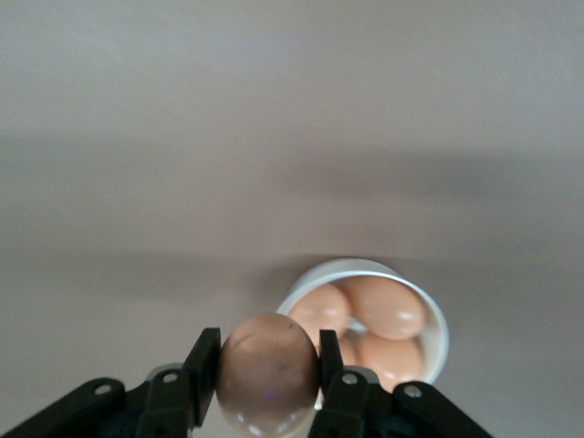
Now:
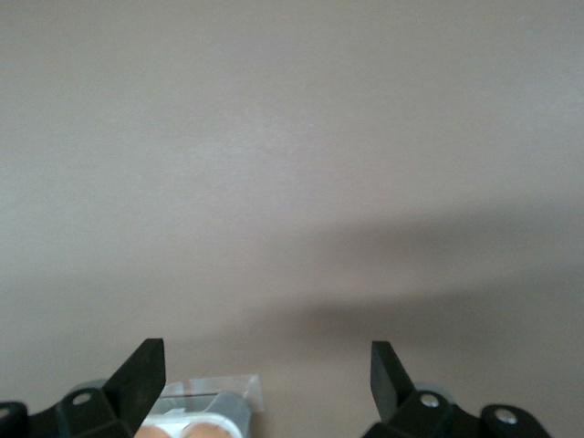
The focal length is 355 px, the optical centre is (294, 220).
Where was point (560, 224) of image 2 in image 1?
[83, 118]
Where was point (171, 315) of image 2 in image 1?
out of view
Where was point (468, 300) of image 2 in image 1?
[1, 179]
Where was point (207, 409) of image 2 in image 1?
out of view
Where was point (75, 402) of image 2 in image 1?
on the gripper
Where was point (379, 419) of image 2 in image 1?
on the gripper
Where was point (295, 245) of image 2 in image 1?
out of view
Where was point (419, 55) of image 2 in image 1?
out of view
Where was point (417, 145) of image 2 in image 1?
out of view
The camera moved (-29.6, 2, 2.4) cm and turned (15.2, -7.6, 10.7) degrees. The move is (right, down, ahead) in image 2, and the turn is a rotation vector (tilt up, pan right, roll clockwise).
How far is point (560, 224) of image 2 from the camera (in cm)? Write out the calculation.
Same point in image 1: (83, 118)
Lens distortion: small
With the camera's turn undone = (83, 118) rotated by (-15.2, 7.6, -10.7) degrees = (141, 251)
Parallax in x = 141 - 560 = -419 px
Pixels from centre = 141 - 294 = -153 px
Depth = (focal length * move right - pixels from centre * move ahead) / parallax = (355 * (-29.6) - (-153) * 2.4) / (-419) = (-10508 - (-367.2)) / (-419) = -10140.8 / (-419) = 24.2 cm
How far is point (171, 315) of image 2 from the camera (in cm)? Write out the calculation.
Same point in image 1: out of view, so can't triangulate
Depth: about 27.7 cm
